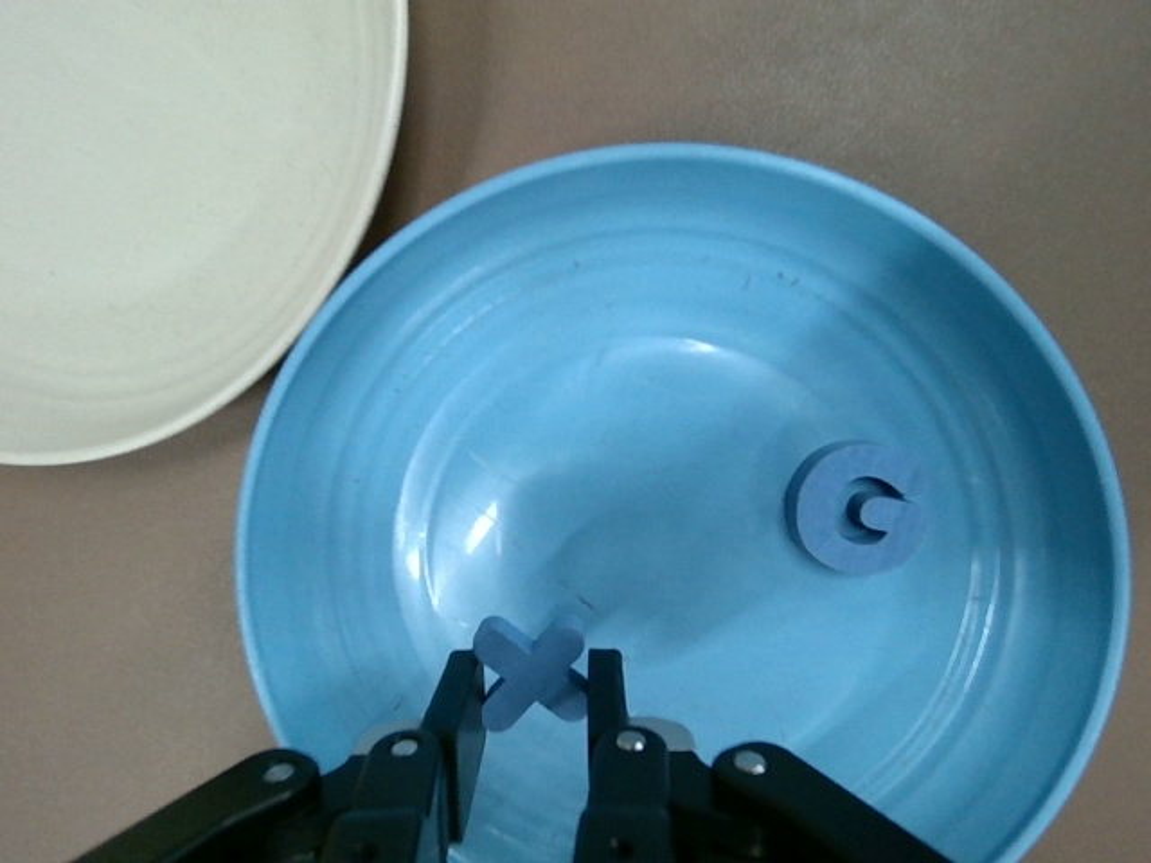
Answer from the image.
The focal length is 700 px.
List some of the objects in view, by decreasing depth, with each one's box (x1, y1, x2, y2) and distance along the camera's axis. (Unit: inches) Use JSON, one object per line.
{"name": "white plate", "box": [0, 0, 406, 464], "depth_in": 7.1}
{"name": "blue plate", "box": [237, 144, 1129, 863], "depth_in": 6.9}

